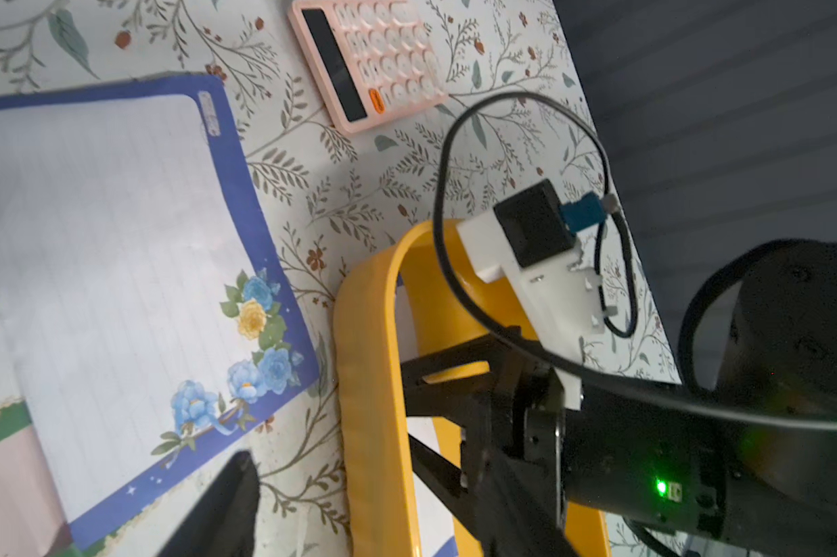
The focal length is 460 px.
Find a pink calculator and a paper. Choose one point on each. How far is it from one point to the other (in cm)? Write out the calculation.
Pink calculator: pixel (363, 37), depth ≈ 31.8 cm
Paper: pixel (160, 347), depth ≈ 20.7 cm
Difference across the image ≈ 19.6 cm
Depth difference = 31.8 − 20.7 = 11.1 cm
Total distance = √(difference across the image² + depth difference²) = √(19.6² + 11.1²) = 22.5 cm
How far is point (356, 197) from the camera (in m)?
0.302
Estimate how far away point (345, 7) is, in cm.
31.4
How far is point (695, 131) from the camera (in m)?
0.585
